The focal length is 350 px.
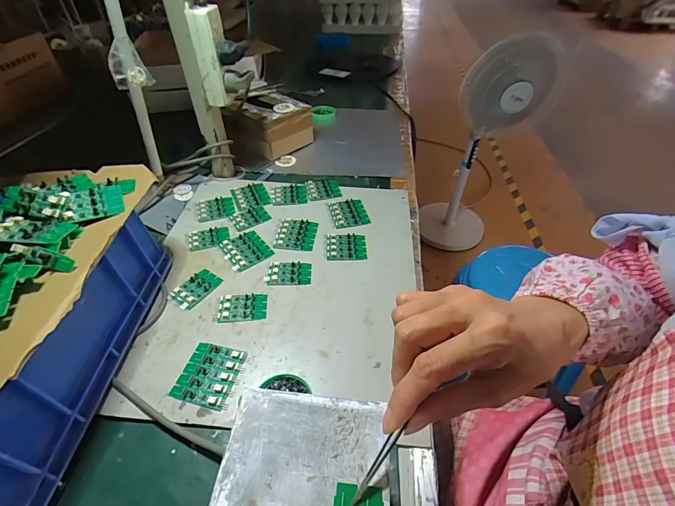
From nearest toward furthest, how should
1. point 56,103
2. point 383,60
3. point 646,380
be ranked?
point 646,380 → point 56,103 → point 383,60

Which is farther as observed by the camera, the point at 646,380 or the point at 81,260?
the point at 81,260

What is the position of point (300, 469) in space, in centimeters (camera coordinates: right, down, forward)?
(-2.2, 12.9, 20.8)

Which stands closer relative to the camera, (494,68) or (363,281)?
(363,281)

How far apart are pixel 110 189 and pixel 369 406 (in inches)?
14.69

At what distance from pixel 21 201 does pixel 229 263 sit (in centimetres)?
24.2

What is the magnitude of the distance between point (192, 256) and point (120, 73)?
0.856ft

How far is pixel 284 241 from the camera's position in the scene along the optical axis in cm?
55.8

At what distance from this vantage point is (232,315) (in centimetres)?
45.7

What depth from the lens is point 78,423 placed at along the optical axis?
0.348 meters

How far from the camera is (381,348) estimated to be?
426 millimetres

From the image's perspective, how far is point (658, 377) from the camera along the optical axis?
21.5cm

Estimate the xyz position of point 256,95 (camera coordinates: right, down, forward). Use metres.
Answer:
(-0.185, -0.363, 0.801)

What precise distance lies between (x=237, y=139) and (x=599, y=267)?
0.708 m

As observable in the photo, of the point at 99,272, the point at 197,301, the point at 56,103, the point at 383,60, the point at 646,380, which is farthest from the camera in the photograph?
the point at 383,60

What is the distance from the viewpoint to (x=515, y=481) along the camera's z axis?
0.390m

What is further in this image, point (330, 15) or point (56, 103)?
point (330, 15)

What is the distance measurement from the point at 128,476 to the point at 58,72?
47.12 inches

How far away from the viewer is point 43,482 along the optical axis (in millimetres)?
313

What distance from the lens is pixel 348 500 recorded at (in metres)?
0.196

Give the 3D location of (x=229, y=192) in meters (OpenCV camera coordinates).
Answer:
(-0.201, -0.113, 0.648)

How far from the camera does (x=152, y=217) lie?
1.954 ft

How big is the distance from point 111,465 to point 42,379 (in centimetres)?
10.8
